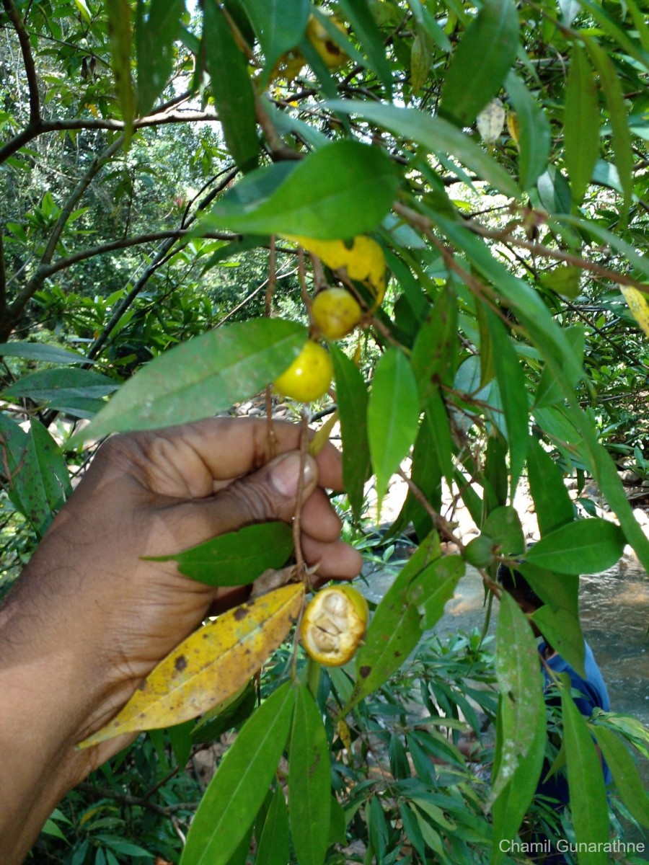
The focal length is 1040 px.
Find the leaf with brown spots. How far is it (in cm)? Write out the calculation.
Position in the image: (208, 664)
Opposite edges: (84, 747), (303, 593)
Size in the image = sqrt((303 - 84)**2 + (747 - 593)**2) = 268 px
Physical size ~ 12.7 cm
Distance from the camera = focal length * physical size / size in the image = 1040 * 12.7 / 268 = 49.3 cm
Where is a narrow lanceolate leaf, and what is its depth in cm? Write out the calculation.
Position in the image: (202, 377)
Opposite edges: (79, 434), (304, 329)
Size in the image = sqrt((304 - 79)**2 + (434 - 329)**2) = 248 px
Physical size ~ 9.5 cm
Distance from the camera = focal length * physical size / size in the image = 1040 * 9.5 / 248 = 39.8 cm
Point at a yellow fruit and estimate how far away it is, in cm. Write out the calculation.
Position in the image: (334, 624)
Opposite edges: (320, 662), (347, 585)
Size in the image = sqrt((347 - 320)**2 + (662 - 585)**2) = 82 px
Physical size ~ 3.9 cm
Distance from the camera = focal length * physical size / size in the image = 1040 * 3.9 / 82 = 49.5 cm
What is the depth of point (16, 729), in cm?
62.1
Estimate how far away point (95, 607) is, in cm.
64.5
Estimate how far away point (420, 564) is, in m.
0.499
